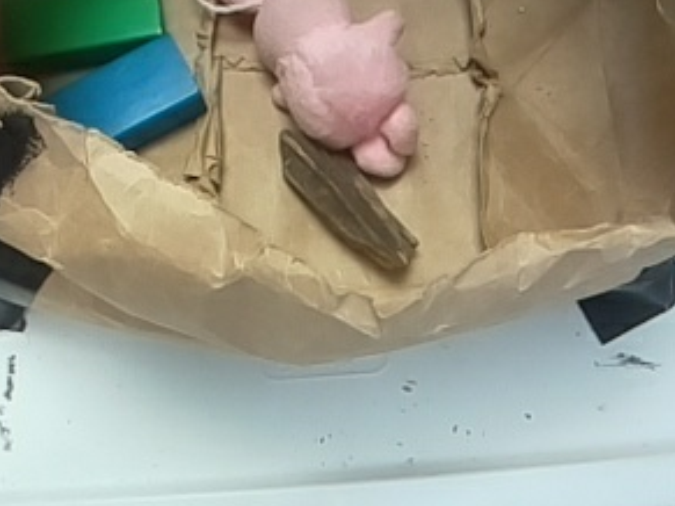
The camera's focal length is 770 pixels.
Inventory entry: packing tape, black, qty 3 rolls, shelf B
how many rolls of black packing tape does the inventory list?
The inventory lists 3 rolls.
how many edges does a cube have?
12 edges
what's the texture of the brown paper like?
creased and wrinkled
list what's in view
pink plush toy, brown wood piece, green and blue blocks, brown paper, black tape, white surface
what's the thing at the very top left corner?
It's a green block.
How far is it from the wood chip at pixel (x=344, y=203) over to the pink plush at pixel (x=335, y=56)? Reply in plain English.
It comes to 5.1 centimeters.
